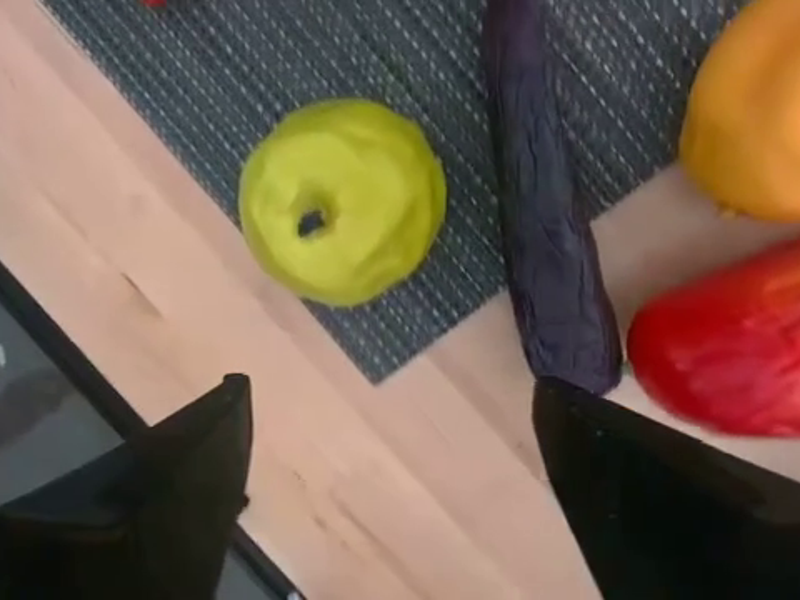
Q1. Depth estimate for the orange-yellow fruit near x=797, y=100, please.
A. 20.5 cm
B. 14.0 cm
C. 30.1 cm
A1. B

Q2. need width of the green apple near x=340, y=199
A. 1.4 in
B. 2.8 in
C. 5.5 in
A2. B

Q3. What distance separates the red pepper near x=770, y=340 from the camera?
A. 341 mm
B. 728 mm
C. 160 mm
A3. C

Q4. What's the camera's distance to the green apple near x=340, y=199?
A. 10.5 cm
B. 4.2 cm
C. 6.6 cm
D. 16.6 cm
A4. D

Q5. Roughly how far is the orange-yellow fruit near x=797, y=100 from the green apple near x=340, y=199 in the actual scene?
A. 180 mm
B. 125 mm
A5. B

